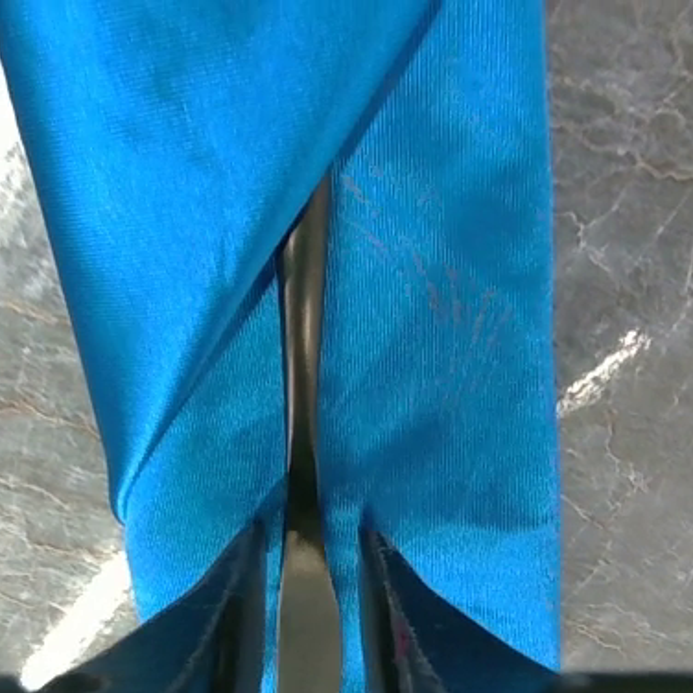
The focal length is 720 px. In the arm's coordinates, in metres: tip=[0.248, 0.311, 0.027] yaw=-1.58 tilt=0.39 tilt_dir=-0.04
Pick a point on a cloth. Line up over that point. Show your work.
Cloth: pixel (183, 124)
Spot straight below the gripper: (311, 536)
Offset right in the picture ≈ -0.020 m
Offset up in the picture ≈ 0.080 m
Picture right, in the arm's axes = (cos(yaw), sin(yaw)) = (cos(-1.58), sin(-1.58)) = (-0.009, -1.000)
Picture up, in the arm's axes = (-sin(yaw), cos(yaw)) = (1.000, -0.009)
Move = offset right · picture right + offset up · picture up = -0.020 · (-0.009, -1.000) + 0.080 · (1.000, -0.009) = (0.080, 0.019) m
New position = tip + move = (0.248, 0.311) + (0.080, 0.019) = (0.328, 0.330) m
Length of the move = √(0.080² + 0.019²) = 0.082 m
Lined up already (within 0.02 m)? 0.082 ≥ 0.02, so no
